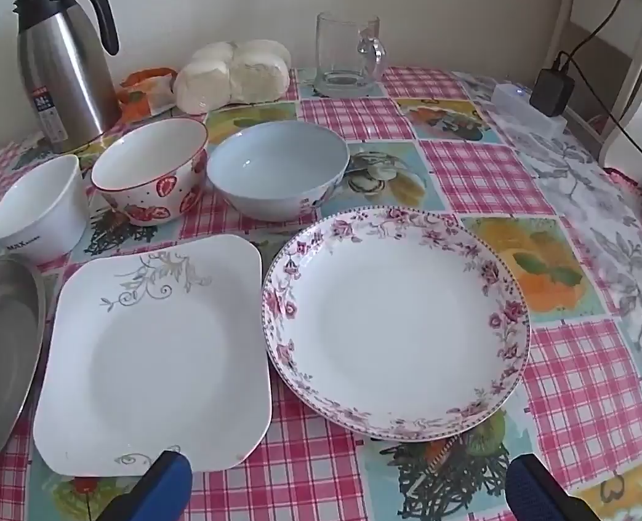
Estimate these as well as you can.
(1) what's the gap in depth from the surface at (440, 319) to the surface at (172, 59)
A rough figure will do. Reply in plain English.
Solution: 294 millimetres farther.
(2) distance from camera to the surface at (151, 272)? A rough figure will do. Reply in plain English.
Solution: Its depth is about 276 millimetres.
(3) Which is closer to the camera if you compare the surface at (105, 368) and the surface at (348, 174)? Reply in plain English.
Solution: Closer: the surface at (105, 368)
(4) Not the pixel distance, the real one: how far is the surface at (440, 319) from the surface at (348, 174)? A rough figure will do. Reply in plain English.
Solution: Approximately 180 millimetres.
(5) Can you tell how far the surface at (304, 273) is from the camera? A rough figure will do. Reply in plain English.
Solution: Estimated at 274 millimetres.
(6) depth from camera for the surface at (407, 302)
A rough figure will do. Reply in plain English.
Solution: That's 266 millimetres.
